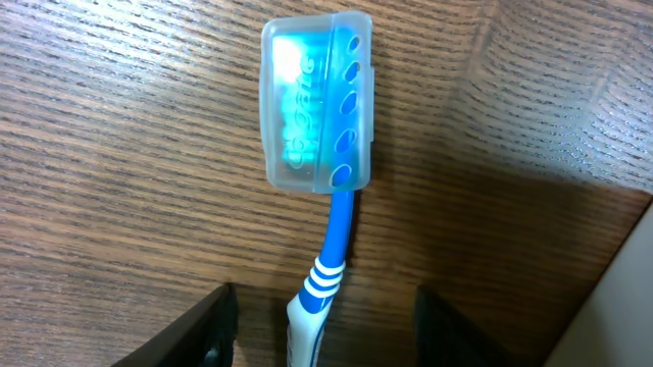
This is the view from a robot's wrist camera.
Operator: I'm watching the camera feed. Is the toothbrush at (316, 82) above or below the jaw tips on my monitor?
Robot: above
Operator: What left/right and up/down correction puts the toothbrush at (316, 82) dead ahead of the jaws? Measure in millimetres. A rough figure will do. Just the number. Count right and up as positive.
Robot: [-1, 61]
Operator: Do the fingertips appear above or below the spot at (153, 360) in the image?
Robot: above
